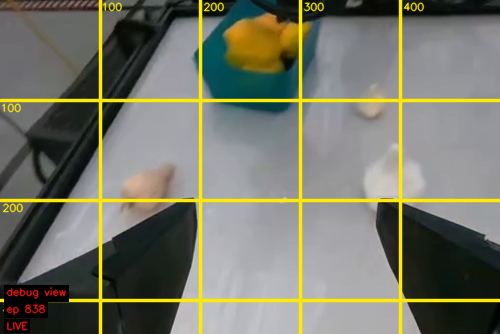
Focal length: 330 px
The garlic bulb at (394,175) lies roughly 21.3 centimetres from the fingertips.
